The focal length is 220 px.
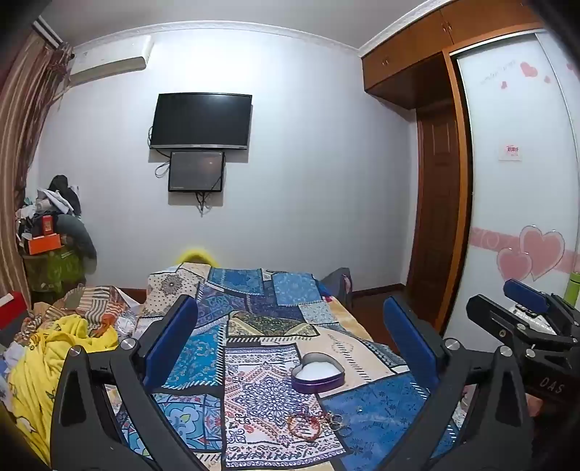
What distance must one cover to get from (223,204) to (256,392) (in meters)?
1.398

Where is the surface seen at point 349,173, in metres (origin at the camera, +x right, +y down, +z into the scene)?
(0.507, -0.523, 1.837)

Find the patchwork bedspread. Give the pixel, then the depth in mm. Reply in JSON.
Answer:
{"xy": [254, 326], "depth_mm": 539}

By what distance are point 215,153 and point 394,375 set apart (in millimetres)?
1543

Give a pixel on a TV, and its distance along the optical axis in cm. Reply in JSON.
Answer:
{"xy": [201, 121], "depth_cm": 134.2}

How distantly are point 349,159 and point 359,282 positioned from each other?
115.8 centimetres

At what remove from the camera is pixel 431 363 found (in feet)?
0.208

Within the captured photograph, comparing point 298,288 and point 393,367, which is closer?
point 393,367

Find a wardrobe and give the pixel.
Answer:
[515,163]

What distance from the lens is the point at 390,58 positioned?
1316 mm

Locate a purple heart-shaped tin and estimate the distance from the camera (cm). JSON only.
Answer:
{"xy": [318, 373], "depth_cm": 36.8}

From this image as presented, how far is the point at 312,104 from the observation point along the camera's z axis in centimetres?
164.0

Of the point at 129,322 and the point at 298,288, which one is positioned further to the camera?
the point at 298,288

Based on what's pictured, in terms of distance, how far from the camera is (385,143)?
6.284 feet

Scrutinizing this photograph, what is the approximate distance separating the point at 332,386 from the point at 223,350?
0.851 ft

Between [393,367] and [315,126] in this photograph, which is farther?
[315,126]

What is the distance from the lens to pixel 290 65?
4.994 feet

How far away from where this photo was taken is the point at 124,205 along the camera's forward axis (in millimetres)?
1321

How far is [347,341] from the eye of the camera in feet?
1.667

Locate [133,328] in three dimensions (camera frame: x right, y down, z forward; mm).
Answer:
(-531, 322, 565)

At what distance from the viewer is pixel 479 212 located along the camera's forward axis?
90.3 cm
